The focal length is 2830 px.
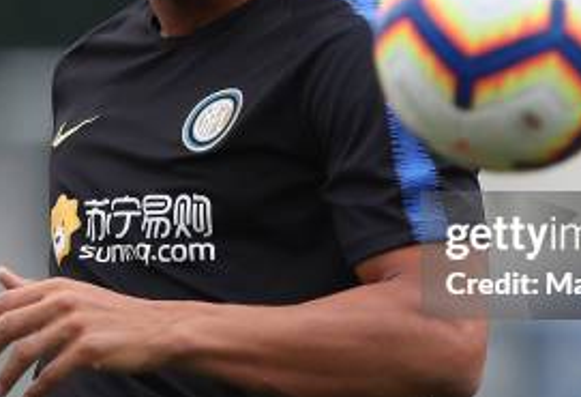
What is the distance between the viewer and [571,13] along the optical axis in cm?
532

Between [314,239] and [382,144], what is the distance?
30 centimetres

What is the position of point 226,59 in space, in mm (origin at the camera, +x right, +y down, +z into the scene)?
(-137, -297, 6029)

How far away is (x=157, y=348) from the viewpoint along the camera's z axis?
18.0 ft

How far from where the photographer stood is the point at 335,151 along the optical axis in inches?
227

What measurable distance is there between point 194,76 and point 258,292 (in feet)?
1.77

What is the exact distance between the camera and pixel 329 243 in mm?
5854

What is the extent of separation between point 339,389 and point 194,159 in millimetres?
661

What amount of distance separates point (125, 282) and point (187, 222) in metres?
0.22

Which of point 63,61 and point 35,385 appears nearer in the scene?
point 35,385

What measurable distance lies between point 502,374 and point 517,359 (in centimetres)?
28

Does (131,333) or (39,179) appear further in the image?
(39,179)

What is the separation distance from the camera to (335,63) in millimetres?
5783

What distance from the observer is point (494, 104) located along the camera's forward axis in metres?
5.34

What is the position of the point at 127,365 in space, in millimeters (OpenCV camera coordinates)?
(-313, 321, 5460)

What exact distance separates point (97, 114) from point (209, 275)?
61 cm

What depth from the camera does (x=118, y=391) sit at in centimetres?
597

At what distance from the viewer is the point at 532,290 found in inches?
315

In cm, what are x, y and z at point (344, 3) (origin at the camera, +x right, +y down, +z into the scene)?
(11, -41, 595)

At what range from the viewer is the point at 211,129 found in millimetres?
5925

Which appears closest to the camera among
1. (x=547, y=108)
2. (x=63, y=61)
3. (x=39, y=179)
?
(x=547, y=108)

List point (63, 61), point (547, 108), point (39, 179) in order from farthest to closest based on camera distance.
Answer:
1. point (39, 179)
2. point (63, 61)
3. point (547, 108)

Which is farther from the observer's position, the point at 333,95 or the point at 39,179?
the point at 39,179
